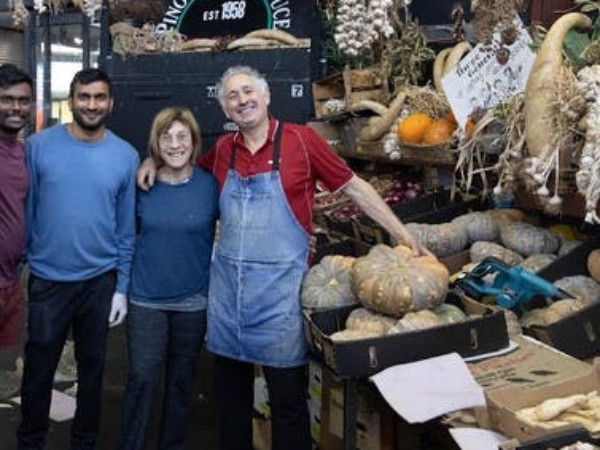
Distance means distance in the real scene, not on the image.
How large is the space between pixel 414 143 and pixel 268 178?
1536mm

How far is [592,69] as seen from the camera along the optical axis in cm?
304

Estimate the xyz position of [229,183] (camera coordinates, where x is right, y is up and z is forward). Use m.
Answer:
(-0.29, 0.17, 3.34)

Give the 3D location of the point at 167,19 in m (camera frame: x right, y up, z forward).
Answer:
(-1.16, 1.80, 7.15)

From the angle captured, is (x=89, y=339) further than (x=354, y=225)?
No

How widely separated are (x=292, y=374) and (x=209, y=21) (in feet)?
14.6

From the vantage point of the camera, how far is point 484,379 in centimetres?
271

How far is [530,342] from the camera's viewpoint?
3.02 meters

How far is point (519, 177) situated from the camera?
3.46 m

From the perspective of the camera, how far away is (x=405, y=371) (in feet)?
8.91

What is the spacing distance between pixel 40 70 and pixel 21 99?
6306 mm

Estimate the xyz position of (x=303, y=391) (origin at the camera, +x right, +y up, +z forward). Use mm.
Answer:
(11, -670, 3327)

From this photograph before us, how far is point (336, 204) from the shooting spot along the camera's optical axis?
17.6 feet

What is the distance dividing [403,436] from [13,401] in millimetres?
2753

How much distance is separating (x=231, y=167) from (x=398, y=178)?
2.33m

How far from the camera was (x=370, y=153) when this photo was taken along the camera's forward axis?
5.17 meters

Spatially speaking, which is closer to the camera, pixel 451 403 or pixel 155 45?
pixel 451 403

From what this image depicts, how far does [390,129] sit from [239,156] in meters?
1.76

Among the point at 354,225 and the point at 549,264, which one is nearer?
the point at 549,264

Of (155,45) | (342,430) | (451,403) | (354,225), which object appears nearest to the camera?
(451,403)

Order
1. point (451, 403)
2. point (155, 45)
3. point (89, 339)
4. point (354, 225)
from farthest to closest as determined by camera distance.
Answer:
point (155, 45), point (354, 225), point (89, 339), point (451, 403)

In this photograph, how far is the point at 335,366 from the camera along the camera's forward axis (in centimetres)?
277

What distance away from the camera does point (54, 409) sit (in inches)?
188
